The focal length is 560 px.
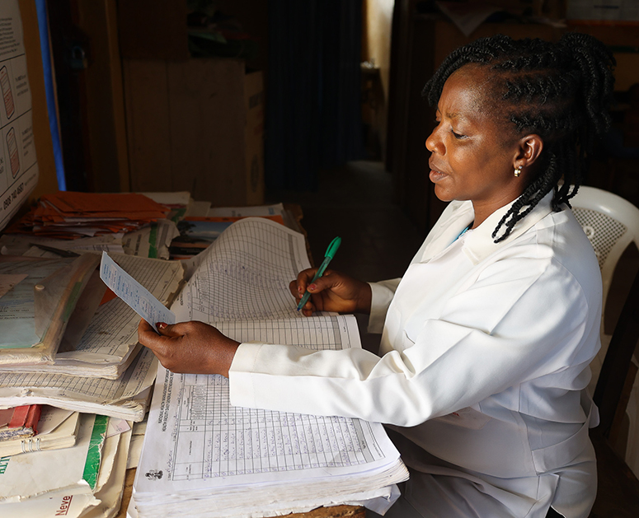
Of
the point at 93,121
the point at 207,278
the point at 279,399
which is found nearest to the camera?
the point at 279,399

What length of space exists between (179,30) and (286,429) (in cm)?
236

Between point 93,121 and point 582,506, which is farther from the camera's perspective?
point 93,121

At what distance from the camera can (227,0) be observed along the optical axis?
496 cm

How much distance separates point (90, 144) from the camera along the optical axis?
2477 millimetres

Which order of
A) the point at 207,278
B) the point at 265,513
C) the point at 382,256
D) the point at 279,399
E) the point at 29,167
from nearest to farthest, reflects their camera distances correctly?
the point at 265,513 < the point at 279,399 < the point at 207,278 < the point at 29,167 < the point at 382,256

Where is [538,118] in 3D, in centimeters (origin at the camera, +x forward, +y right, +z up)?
(83, 33, 21)

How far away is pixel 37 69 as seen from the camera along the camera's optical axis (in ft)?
5.14

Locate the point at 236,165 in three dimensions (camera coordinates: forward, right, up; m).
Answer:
(2.89, -0.43, 0.48)

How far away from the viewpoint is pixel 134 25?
8.46 feet

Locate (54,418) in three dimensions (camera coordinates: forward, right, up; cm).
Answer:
(73, -35, -21)

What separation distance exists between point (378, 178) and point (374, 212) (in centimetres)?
122

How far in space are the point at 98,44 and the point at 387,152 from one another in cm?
401

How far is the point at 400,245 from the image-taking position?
3967 mm

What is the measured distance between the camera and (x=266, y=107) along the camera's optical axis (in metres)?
5.18

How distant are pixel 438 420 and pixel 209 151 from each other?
7.34 ft

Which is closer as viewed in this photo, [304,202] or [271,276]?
[271,276]

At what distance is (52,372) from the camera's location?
78 cm

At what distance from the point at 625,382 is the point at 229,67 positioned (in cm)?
224

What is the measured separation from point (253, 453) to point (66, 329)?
0.38 metres

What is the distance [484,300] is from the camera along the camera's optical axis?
0.79m

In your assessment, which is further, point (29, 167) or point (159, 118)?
point (159, 118)

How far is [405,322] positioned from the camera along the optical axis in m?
1.02
